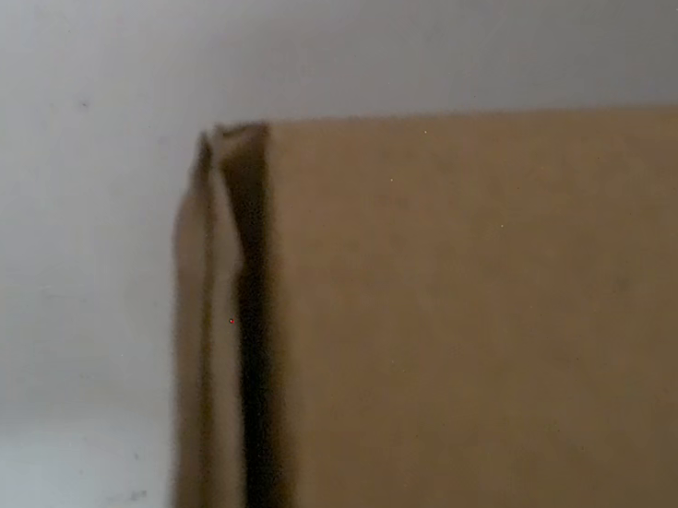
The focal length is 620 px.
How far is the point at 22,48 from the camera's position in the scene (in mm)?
186

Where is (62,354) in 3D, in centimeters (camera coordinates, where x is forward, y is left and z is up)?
(17.7, 8.2, -2.7)

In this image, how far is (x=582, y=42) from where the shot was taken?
0.21 m

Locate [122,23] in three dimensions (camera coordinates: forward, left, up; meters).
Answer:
(0.192, 0.072, 0.072)

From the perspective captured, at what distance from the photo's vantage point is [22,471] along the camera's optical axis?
17.1cm

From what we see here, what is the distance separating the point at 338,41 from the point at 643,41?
99 mm

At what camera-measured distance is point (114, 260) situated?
0.18 meters

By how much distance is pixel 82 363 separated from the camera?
17.7 cm

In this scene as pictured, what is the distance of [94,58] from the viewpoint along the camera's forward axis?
0.19m

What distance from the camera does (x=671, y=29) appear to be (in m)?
0.22

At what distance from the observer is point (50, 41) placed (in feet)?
0.62
